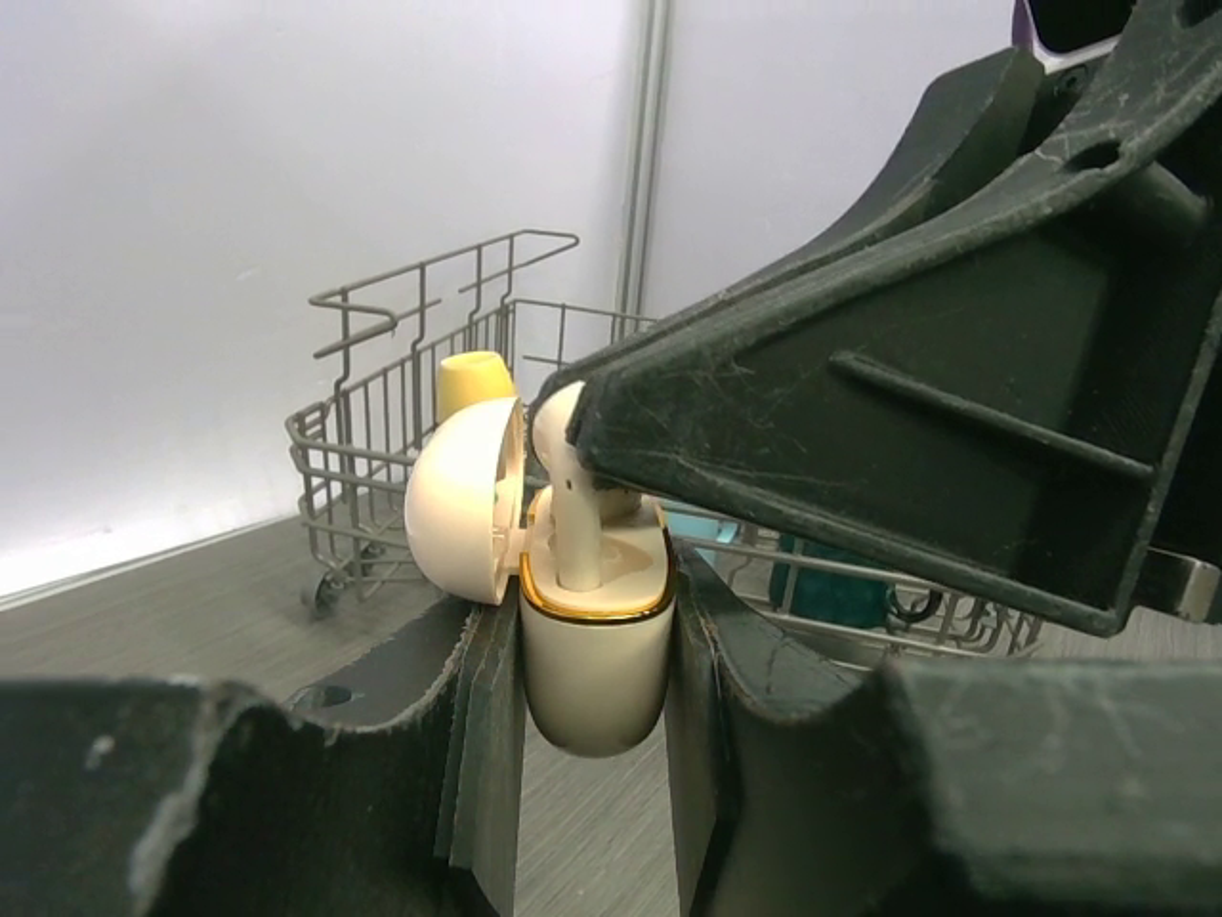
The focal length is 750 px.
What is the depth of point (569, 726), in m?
0.107
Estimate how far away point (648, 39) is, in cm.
91.1
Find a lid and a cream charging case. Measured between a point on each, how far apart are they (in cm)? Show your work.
Lid: pixel (464, 486), depth ≈ 9.7 cm
Cream charging case: pixel (596, 648), depth ≈ 10.2 cm
Difference across the image ≈ 2.8 cm
Depth difference = 10.2 - 9.7 = 0.5 cm
Total distance = √(difference across the image² + depth difference²) = √(2.8² + 0.5²) = 2.8 cm
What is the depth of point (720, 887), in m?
0.073
